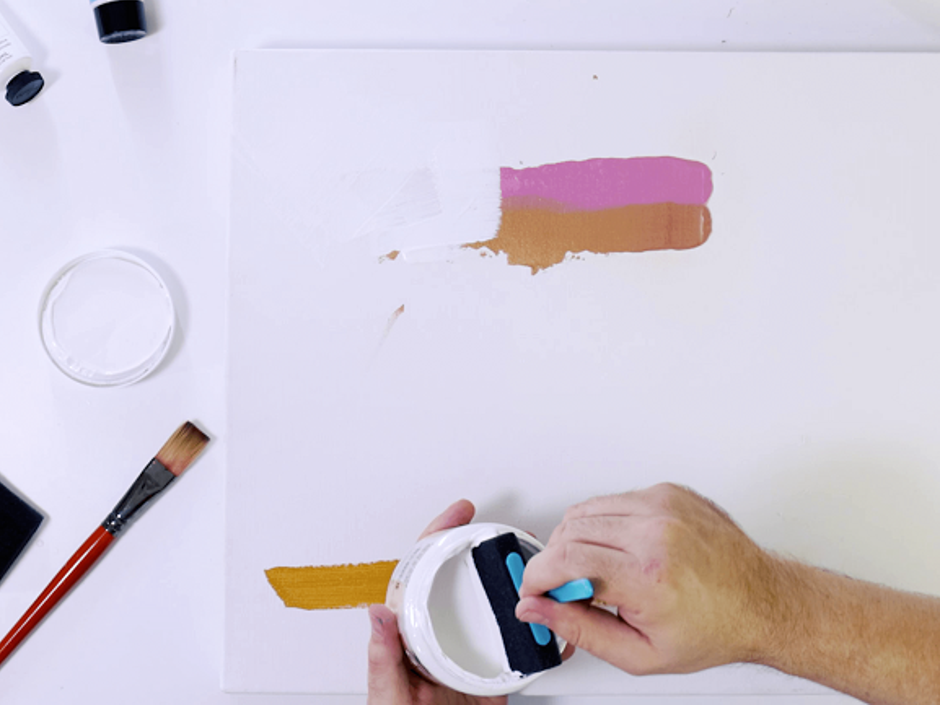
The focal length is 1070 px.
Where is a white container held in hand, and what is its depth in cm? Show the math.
Position in the image: (470, 609)
Opposite edges: (422, 538), (527, 686)
Size in pixels = √((527 − 422)² + (686 − 538)²) = 181 px
Physical size ≈ 9.5 cm
Distance = focal length × physical size ÷ size in pixels = 1070 × 9.5 ÷ 181 = 56.2 cm
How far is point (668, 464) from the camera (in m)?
0.667
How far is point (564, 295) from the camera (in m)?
0.672
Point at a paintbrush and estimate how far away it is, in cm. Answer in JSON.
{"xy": [95, 546], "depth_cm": 68.3}
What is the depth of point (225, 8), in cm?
70.8
